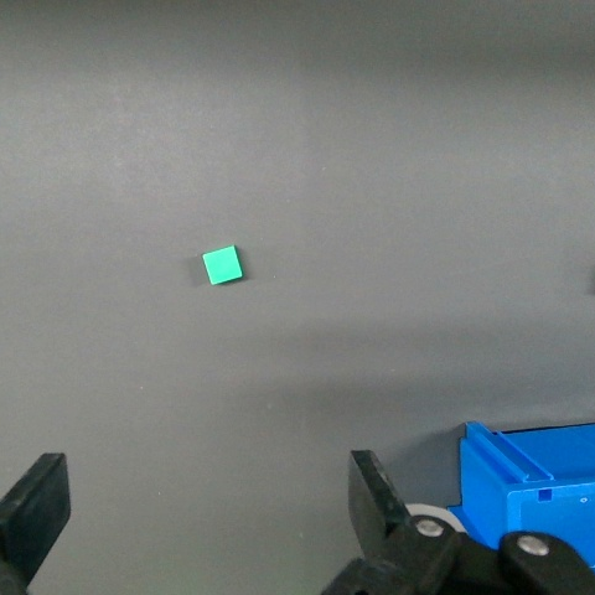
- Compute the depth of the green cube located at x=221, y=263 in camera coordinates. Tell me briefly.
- The estimated depth of the green cube located at x=221, y=263 from the camera is 54.9 centimetres.
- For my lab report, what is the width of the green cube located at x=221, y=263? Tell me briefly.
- The width of the green cube located at x=221, y=263 is 3.7 centimetres.
